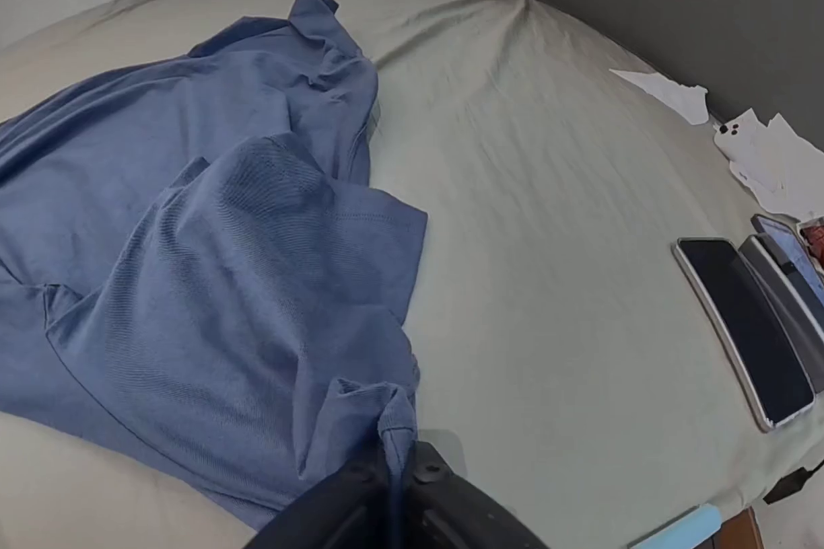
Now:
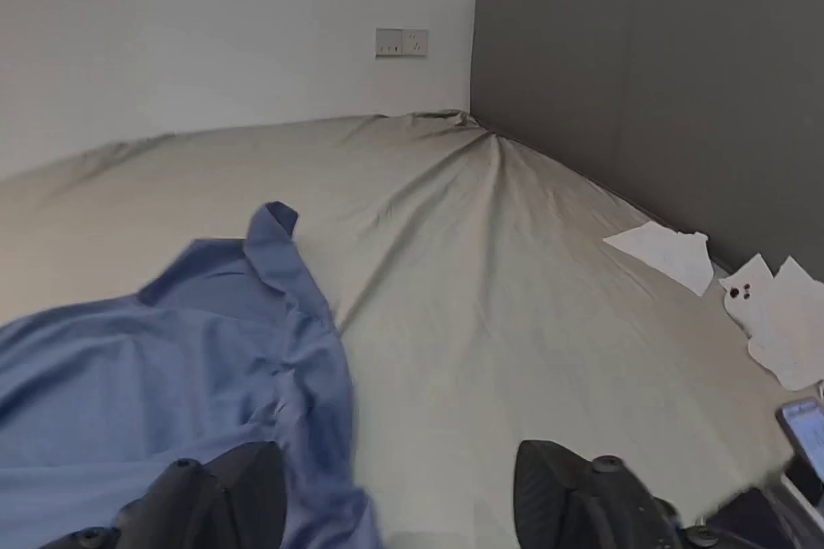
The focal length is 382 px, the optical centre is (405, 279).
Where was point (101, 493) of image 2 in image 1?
[143, 165]
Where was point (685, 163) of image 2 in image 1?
[693, 26]
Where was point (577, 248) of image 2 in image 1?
[583, 67]
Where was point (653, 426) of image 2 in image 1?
[635, 170]
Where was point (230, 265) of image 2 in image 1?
[275, 31]
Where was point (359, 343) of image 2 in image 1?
[386, 78]
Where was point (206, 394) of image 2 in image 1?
[253, 92]
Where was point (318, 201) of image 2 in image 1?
[352, 8]
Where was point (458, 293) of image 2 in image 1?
[473, 65]
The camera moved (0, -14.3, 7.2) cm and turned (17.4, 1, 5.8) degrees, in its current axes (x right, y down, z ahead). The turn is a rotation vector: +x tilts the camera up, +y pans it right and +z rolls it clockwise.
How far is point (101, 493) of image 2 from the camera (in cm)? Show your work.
Same point in image 1: (143, 165)
Lens distortion: too large to triangulate
Estimated depth ≈ 18.5 cm
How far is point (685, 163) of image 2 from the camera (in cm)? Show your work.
Same point in image 1: (693, 26)
Lens distortion: too large to triangulate
Estimated depth ≈ 48.1 cm
